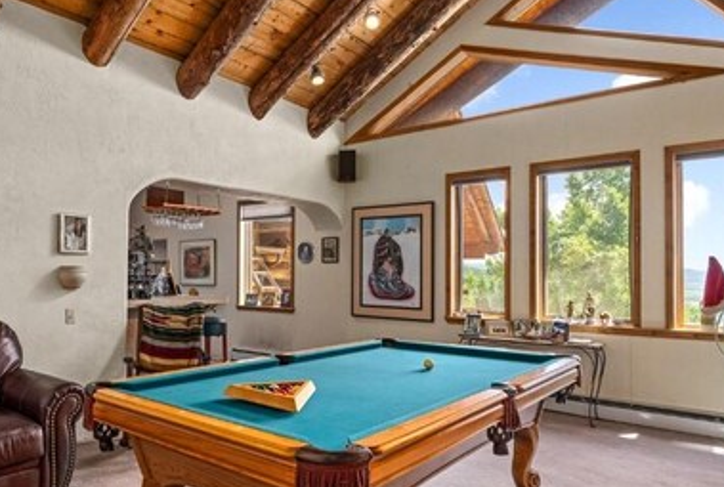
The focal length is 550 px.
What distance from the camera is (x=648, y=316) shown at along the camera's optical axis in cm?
536

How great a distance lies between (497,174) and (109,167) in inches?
151

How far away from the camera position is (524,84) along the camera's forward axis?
6030mm

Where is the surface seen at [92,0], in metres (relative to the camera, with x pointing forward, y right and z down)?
(4.02, -2.07, -1.86)

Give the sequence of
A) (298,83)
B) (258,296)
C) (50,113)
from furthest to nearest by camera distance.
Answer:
(258,296) → (298,83) → (50,113)

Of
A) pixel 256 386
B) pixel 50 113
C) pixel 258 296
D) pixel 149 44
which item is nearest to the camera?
pixel 256 386

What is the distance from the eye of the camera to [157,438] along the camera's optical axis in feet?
6.10

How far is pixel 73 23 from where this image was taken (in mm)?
4066

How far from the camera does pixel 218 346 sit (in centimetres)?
634

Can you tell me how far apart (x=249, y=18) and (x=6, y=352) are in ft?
10.1

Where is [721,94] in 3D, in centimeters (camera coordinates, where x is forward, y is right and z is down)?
(517, 285, -120)

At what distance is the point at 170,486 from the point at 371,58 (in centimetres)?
490

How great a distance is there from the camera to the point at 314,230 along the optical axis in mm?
7337

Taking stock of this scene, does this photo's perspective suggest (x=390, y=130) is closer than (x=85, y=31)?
No

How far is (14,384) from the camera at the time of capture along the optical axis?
120 inches

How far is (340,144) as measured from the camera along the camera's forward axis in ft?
22.9

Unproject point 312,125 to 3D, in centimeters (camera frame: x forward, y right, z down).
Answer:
(645, -61, -136)

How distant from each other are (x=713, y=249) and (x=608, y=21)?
2.21 meters

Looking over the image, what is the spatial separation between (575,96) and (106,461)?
5.21 m

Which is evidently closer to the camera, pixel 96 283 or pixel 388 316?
pixel 96 283

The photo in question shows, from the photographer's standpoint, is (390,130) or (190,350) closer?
(190,350)

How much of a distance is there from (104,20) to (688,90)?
4818 mm

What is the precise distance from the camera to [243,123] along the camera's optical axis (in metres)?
5.60
